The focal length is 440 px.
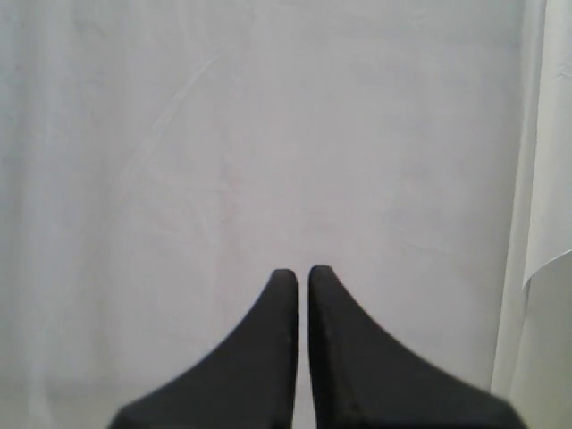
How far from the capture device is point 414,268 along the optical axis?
71.8 centimetres

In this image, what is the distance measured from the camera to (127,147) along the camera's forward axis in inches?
27.40

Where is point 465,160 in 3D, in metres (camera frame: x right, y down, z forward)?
(0.292, -0.059, 0.720)

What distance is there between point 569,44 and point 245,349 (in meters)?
0.77

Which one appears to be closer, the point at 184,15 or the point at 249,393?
the point at 249,393

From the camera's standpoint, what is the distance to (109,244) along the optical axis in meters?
0.70

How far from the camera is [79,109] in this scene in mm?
693

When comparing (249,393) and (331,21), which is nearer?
(249,393)

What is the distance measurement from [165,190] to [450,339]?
0.52 meters

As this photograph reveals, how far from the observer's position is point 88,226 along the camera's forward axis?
2.283ft

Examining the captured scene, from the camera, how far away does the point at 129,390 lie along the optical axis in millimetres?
704

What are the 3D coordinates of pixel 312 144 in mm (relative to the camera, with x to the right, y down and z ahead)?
(44, -84, 709)

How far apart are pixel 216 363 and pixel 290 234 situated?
2.091ft

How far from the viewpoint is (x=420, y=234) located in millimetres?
718

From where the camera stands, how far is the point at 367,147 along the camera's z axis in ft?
2.34

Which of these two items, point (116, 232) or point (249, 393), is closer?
point (249, 393)

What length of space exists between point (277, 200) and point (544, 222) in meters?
0.41

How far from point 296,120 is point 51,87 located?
0.39 metres

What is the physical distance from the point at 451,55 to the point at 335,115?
8.43 inches

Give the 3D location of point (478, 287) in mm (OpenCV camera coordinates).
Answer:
(315, 148, 722)

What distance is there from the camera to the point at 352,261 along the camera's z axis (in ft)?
2.34
